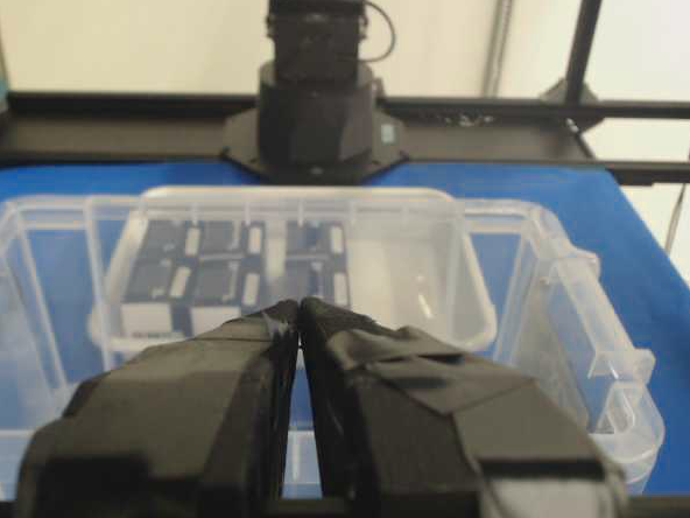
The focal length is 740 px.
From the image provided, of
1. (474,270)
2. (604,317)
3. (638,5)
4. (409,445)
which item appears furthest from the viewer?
(638,5)

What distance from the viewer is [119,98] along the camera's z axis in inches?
38.51

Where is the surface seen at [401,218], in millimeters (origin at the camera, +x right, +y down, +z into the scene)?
(35, -25, 462)

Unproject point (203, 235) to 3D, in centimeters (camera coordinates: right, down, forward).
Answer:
(-8.9, -1.5, 46.3)

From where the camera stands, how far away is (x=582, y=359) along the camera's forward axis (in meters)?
0.362

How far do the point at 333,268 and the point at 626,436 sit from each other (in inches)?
8.89

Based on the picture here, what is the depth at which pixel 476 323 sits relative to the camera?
0.491 metres

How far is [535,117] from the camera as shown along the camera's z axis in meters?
1.034

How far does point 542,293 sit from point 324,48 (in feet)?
1.469

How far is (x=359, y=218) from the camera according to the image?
1.517ft

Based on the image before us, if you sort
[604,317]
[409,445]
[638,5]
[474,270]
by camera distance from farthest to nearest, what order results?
[638,5] → [474,270] → [604,317] → [409,445]

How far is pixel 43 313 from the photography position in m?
0.461

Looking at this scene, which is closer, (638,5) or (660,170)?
(660,170)

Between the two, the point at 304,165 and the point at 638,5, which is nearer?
the point at 304,165

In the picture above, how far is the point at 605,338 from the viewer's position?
0.350m

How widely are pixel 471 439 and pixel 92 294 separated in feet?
1.413

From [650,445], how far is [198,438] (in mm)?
269

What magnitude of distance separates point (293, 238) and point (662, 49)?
156.6 cm

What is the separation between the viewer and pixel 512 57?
1.800 m

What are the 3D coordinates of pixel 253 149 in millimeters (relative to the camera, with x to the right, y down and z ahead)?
(-105, -125, 846)

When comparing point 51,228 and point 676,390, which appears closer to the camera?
point 51,228

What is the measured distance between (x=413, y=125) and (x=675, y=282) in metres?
0.420

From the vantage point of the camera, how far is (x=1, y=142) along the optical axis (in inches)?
34.61
